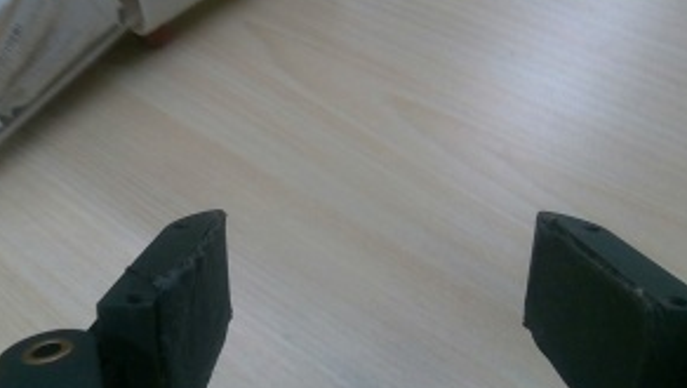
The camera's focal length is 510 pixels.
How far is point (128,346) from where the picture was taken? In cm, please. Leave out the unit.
6.6

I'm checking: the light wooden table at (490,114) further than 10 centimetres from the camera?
yes

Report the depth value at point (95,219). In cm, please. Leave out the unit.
17.4

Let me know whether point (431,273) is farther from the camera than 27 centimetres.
no

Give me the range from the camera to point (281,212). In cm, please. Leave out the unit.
18.2

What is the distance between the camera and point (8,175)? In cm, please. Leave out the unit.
18.3

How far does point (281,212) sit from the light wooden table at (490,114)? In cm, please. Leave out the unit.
10.3

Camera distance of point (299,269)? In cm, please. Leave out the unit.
16.9

